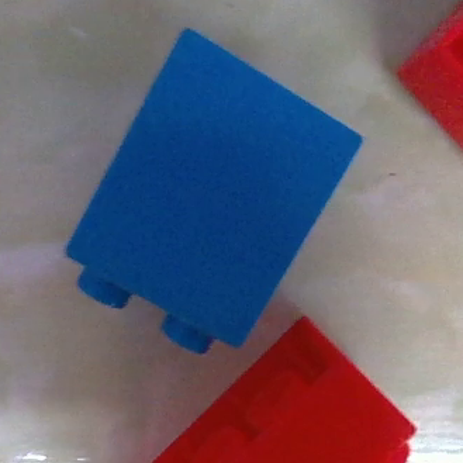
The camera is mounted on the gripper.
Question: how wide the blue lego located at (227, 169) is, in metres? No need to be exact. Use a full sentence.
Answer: The physical width of the blue lego located at (227, 169) comes out to 0.03 m.

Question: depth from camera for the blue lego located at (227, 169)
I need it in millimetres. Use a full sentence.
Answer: In this image, the depth of the blue lego located at (227, 169) is roughly 84 mm.

